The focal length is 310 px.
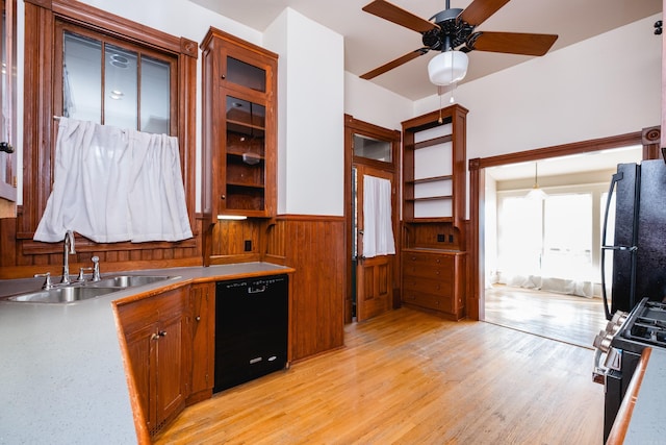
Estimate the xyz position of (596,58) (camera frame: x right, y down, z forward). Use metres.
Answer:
(2.73, -1.69, 3.17)

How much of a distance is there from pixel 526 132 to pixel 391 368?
10.2 feet

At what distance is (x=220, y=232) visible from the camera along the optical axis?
2893 millimetres

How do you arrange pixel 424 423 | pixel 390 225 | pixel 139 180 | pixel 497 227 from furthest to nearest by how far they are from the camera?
pixel 497 227, pixel 390 225, pixel 139 180, pixel 424 423

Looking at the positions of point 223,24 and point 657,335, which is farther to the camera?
point 223,24

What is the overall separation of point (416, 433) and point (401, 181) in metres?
3.43

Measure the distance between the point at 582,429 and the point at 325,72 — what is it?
3423 mm

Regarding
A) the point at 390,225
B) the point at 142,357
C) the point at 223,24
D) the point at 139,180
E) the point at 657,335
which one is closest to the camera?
the point at 657,335

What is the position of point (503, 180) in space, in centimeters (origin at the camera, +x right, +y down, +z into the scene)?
(380, -93, 683)

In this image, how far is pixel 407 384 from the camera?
244cm

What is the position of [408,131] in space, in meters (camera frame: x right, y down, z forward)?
(1.16, -1.39, 4.70)

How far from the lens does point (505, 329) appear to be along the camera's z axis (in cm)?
370

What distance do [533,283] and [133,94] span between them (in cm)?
727

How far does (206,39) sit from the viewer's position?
8.71ft

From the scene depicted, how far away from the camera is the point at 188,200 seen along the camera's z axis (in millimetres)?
2732

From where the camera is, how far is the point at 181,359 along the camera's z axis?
204 centimetres

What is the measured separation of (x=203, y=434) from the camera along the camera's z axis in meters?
1.83

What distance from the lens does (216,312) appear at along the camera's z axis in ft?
7.34

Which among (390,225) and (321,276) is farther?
(390,225)

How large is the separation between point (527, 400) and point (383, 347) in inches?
50.5

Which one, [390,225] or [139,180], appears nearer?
[139,180]

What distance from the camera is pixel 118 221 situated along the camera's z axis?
2.35 meters

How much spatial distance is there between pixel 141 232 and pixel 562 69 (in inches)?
180
